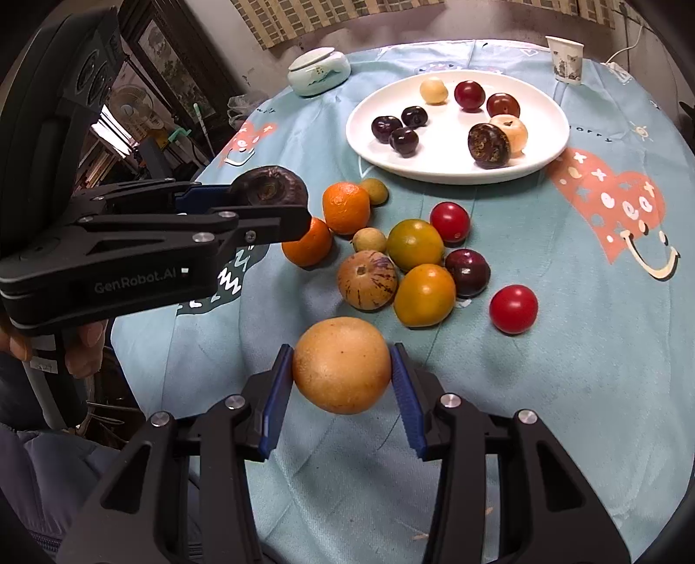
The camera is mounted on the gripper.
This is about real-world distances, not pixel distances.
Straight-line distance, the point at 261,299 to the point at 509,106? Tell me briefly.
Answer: It comes to 31.8 cm.
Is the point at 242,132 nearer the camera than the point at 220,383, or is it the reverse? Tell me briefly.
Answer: Should be the point at 220,383.
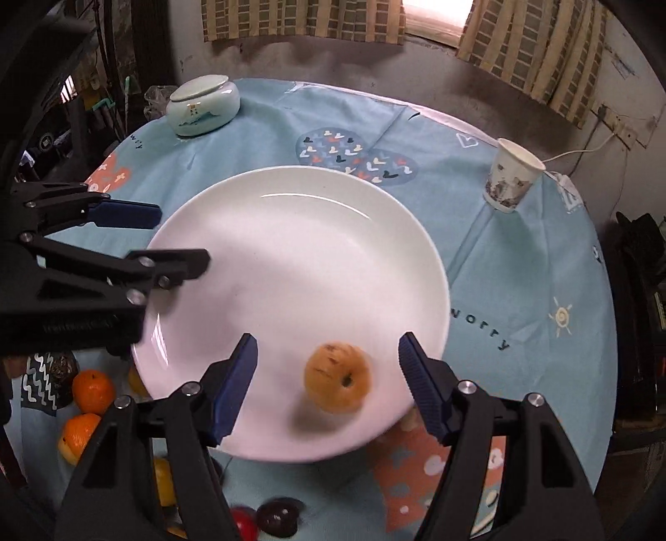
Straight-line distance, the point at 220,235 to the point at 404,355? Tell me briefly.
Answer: It comes to 19.7 cm.
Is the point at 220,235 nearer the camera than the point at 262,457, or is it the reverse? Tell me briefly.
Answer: Should be the point at 262,457.
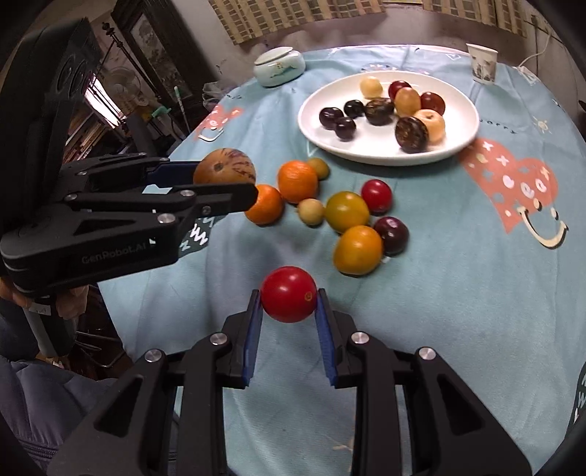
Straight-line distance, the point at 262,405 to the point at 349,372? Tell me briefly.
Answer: It comes to 13.2 cm.
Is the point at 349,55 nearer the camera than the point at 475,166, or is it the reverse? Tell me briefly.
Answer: Should be the point at 475,166.
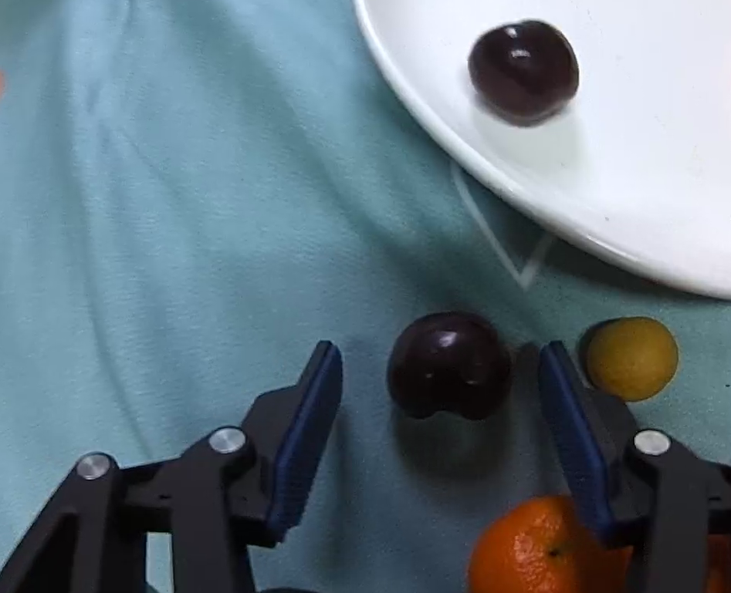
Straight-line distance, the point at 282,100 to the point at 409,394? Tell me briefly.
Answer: It comes to 10.9 cm.
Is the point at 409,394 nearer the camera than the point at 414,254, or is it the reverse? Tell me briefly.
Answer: Should be the point at 409,394.
